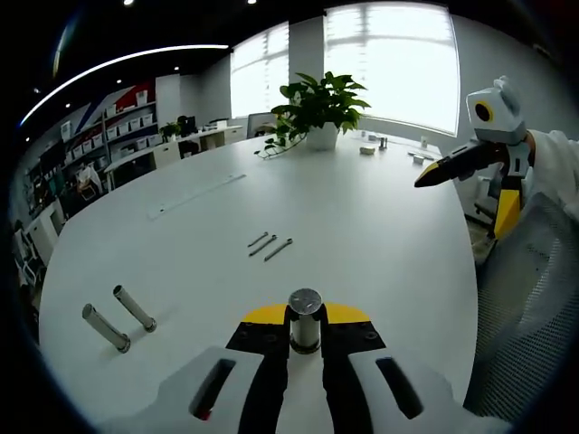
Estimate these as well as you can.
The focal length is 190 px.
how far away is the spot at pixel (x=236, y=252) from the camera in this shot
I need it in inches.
Looks like 9.9 inches.
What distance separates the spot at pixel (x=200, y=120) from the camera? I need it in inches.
176.2 inches from the camera.
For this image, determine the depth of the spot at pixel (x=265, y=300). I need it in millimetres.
Maybe 187 millimetres.
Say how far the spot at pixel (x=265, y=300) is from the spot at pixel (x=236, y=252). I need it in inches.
Close to 3.6 inches.
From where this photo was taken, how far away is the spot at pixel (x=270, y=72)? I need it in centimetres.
Maybe 258.8 centimetres.
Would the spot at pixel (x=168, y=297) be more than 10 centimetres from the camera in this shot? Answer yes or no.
Yes.
